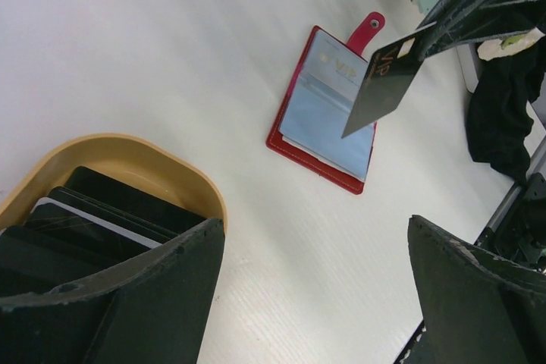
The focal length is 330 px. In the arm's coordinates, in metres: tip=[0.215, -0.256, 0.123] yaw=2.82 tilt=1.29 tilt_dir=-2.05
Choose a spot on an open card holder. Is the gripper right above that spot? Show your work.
Open card holder: pixel (320, 129)
Spot straight below the gripper: (240, 257)
Error right in the picture ≈ 0.062 m
Error up in the picture ≈ 0.119 m
Picture right, in the arm's axes = (cos(yaw), sin(yaw)) = (cos(2.82), sin(2.82)) = (-0.949, 0.316)
Picture up, in the arm's axes = (-sin(yaw), cos(yaw)) = (-0.316, -0.949)
Move = error right · picture right + error up · picture up = 0.062 · (-0.949, 0.316) + 0.119 · (-0.316, -0.949) = (-0.096, -0.093) m
Target = tip + move = (0.215, -0.256) + (-0.096, -0.093) = (0.119, -0.349) m
Length of the move = √((-0.096)² + (-0.093)²) = 0.134 m
Lined up (within 0.02 m)? 0.134 ≥ 0.02, so no
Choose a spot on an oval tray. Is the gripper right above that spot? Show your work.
Oval tray: pixel (148, 147)
Spot straight below the gripper: (240, 257)
Error right in the picture ≈ -0.073 m
Error up in the picture ≈ 0.054 m
Picture right, in the arm's axes = (cos(yaw), sin(yaw)) = (cos(2.82), sin(2.82)) = (-0.949, 0.316)
Picture up, in the arm's axes = (-sin(yaw), cos(yaw)) = (-0.316, -0.949)
Move = error right · picture right + error up · picture up = -0.073 · (-0.949, 0.316) + 0.054 · (-0.316, -0.949) = (0.052, -0.074) m
Target = tip + move = (0.215, -0.256) + (0.052, -0.074) = (0.267, -0.330) m
Length of the move = √(0.052² + (-0.074)²) = 0.090 m
Lined up (within 0.02 m)? 0.090 ≥ 0.02, so no
